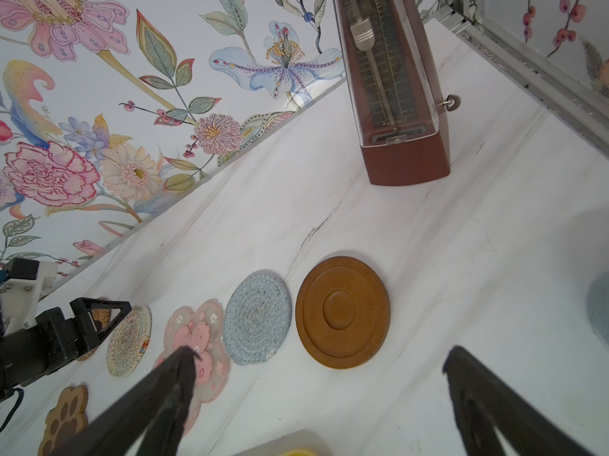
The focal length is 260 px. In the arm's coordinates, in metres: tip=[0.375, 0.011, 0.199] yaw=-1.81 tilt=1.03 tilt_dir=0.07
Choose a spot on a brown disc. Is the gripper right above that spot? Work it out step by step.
Brown disc: pixel (343, 304)
Where the gripper would land: (405, 360)
Error right in the picture ≈ -0.056 m
Error up in the picture ≈ 0.052 m
Picture right, in the arm's axes = (cos(yaw), sin(yaw)) = (cos(-1.81), sin(-1.81)) = (-0.237, -0.972)
Picture up, in the arm's axes = (-sin(yaw), cos(yaw)) = (0.972, -0.237)
Move = error right × picture right + error up × picture up = -0.056 × (-0.237, -0.972) + 0.052 × (0.972, -0.237) = (0.064, 0.042) m
Target = tip + move = (0.375, 0.011) + (0.064, 0.042) = (0.439, 0.053) m
Distance to move = √(0.064² + 0.042²) = 0.077 m
Lined up (within 0.02 m)? 0.077 ≥ 0.02, so no
